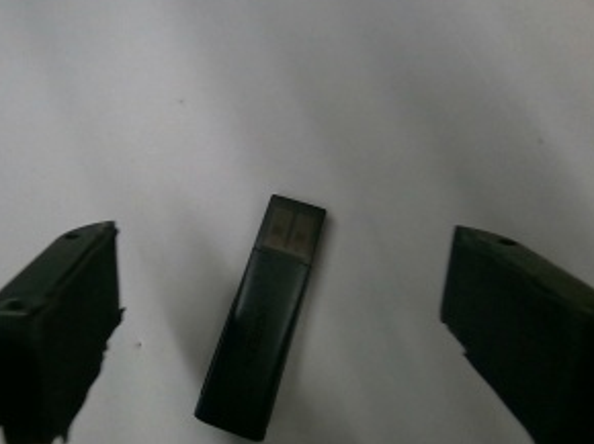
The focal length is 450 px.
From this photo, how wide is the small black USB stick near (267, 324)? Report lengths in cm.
around 1.7 cm
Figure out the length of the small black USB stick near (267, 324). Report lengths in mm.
around 61 mm
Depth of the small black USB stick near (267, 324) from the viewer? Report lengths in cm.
around 11.4 cm
